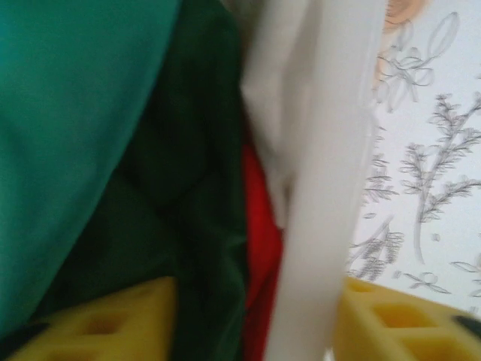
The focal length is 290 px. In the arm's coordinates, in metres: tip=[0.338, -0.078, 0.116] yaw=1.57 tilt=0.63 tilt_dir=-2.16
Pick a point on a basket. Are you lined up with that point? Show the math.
Basket: at (323, 189)
Where the gripper would land, going straight down: (248, 288)
Gap right in the image ~ 0.023 m
Gap up in the image ~ 0.033 m
Image right, in the arm's axes = (cos(yaw), sin(yaw)) = (cos(1.57), sin(1.57)) = (0.001, 1.000)
Image up, in the arm's axes = (-sin(yaw), cos(yaw)) = (-1.000, 0.001)
Move = gap right * image right + gap up * image up = 0.023 * (0.001, 1.000) + 0.033 * (-1.000, 0.001) = (-0.033, 0.023) m
Target = tip + move = (0.338, -0.078) + (-0.033, 0.023) = (0.305, -0.055) m
Distance to move = sqrt((-0.033)**2 + 0.023**2) = 0.040 m
Lined up (within 0.02 m)? 0.040 >= 0.02, so no
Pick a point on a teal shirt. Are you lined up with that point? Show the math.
Teal shirt: at (68, 113)
Where the gripper would land, going straight down: (248, 288)
Gap right in the image ~ -0.022 m
Gap up in the image ~ 0.053 m
Image right, in the arm's axes = (cos(yaw), sin(yaw)) = (cos(1.57), sin(1.57)) = (0.001, 1.000)
Image up, in the arm's axes = (-sin(yaw), cos(yaw)) = (-1.000, 0.001)
Move = gap right * image right + gap up * image up = -0.022 * (0.001, 1.000) + 0.053 * (-1.000, 0.001) = (-0.053, -0.022) m
Target = tip + move = (0.338, -0.078) + (-0.053, -0.022) = (0.285, -0.100) m
Distance to move = sqrt((-0.053)**2 + (-0.022)**2) = 0.057 m
Lined up (within 0.02 m)? 0.057 >= 0.02, so no
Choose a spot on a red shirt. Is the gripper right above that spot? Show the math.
Red shirt: at (259, 226)
Where the gripper would land, going straight down: (248, 288)
Gap right in the image ~ 0.004 m
Gap up in the image ~ 0.020 m
Image right, in the arm's axes = (cos(yaw), sin(yaw)) = (cos(1.57), sin(1.57)) = (0.001, 1.000)
Image up, in the arm's axes = (-sin(yaw), cos(yaw)) = (-1.000, 0.001)
Move = gap right * image right + gap up * image up = 0.004 * (0.001, 1.000) + 0.020 * (-1.000, 0.001) = (-0.020, 0.004) m
Target = tip + move = (0.338, -0.078) + (-0.020, 0.004) = (0.318, -0.074) m
Distance to move = sqrt((-0.020)**2 + 0.004**2) = 0.02040 m
Lined up (within 0.02 m)? 0.02040 >= 0.02, so no
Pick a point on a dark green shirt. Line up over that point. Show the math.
Dark green shirt: at (189, 189)
Where the gripper would land, going straight down: (248, 288)
Gap right in the image ~ -0.017 m
Gap up in the image ~ 0.032 m
Image right, in the arm's axes = (cos(yaw), sin(yaw)) = (cos(1.57), sin(1.57)) = (0.001, 1.000)
Image up, in the arm's axes = (-sin(yaw), cos(yaw)) = (-1.000, 0.001)
Move = gap right * image right + gap up * image up = -0.017 * (0.001, 1.000) + 0.032 * (-1.000, 0.001) = (-0.032, -0.017) m
Target = tip + move = (0.338, -0.078) + (-0.032, -0.017) = (0.306, -0.095) m
Distance to move = sqrt((-0.032)**2 + (-0.017)**2) = 0.036 m
Lined up already (within 0.02 m)? 0.036 >= 0.02, so no
